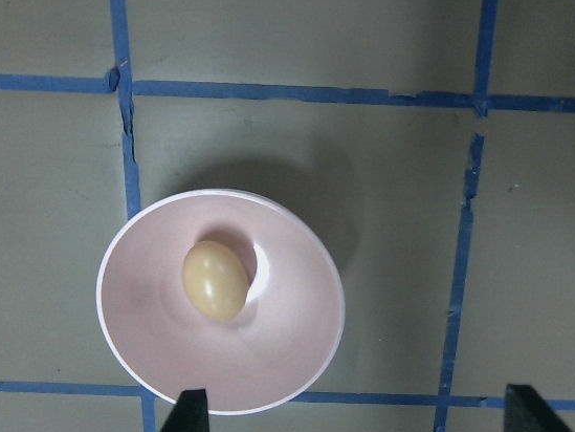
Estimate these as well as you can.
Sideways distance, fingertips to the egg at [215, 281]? Left by 8.0 cm.
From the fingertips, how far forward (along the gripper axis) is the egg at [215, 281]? 16.2 cm.
